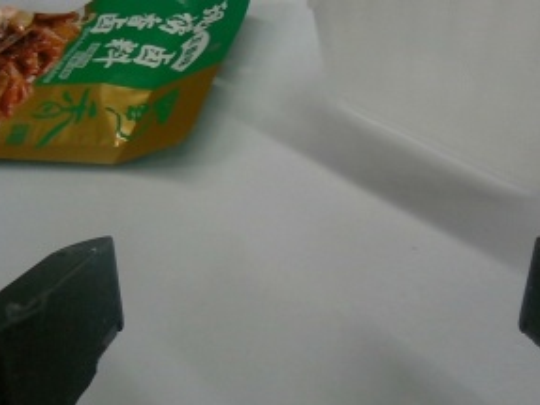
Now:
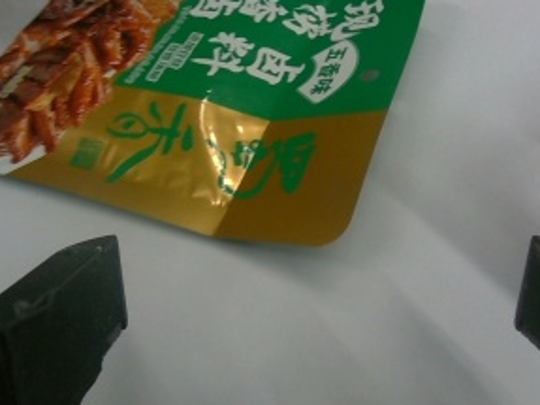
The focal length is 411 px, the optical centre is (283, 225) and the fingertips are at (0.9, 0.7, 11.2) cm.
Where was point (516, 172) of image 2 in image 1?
[321, 93]
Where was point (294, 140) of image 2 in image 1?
[166, 96]
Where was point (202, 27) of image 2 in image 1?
[99, 38]
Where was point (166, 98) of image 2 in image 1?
[75, 87]
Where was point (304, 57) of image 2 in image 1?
[175, 47]
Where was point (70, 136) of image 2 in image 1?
[3, 125]
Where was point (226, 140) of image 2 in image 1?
[121, 106]
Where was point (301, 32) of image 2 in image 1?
[173, 32]
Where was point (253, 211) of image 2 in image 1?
[139, 142]
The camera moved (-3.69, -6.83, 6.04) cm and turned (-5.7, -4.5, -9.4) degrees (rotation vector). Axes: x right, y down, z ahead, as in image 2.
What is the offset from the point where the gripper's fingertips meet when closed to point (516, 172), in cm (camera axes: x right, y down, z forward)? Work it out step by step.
In image 1: (321, 93)
Lens distortion: small
With the camera's turn undone = (321, 93) rotated by (5.7, 4.5, 9.4) degrees = (382, 56)
Disparity in x = 382 − 516 = -134 px
Pixels from centre = 382 − 283 = 99 px
Depth = (focal length × move right − pixels from centre × move ahead) / disparity = (411 × (-3.69) − 99 × 6.04) / (-134) = (-1516.59 − 597.96) / (-134) = -2114.55 / (-134) = 15.8 cm
Right of the camera = (x − centre x) × depth / focal length = (516 − 283) × 15.8 / 411 = 9.0 cm
Down from the camera = (y − centre y) × depth / focal length = (172 − 225) × 15.8 / 411 = -2.0 cm
From the fingertips = (right, down, depth) − fingertips = (9.0, -2.0, 15.8) − (0.9, 0.7, 11.2) = (8.1, -2.7, 4.6) cm
If I closed now, would that point be between the fingertips? no
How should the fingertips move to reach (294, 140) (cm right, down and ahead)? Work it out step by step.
In image 1: (166, 96)
Lens distortion: small
With the camera's turn undone = (166, 96) rotated by (5.7, 4.5, 9.4) degrees = (223, 37)
Disparity in y = 37 − 140 = -103 px
Pixels from centre = 37 − 225 = -188 px
Depth = (focal length × move down − pixels from centre × move ahead) / disparity = (411 × (-6.83) − (-188) × 6.04) / (-103) = (-2807.13 − (-1135.52)) / (-103) = -1671.61 / (-103) = 16.2 cm
Right of the camera = (x − centre x) × depth / focal length = (294 − 283) × 16.2 / 411 = 0.4 cm
Down from the camera = (y − centre y) × depth / focal length = (140 − 225) × 16.2 / 411 = -3.4 cm
From the fingertips = (right, down, depth) − fingertips = (0.4, -3.4, 16.2) − (0.9, 0.7, 11.2) = (-0.5, -4.1, 5.0) cm
If I closed now, would that point be between the fingertips? no
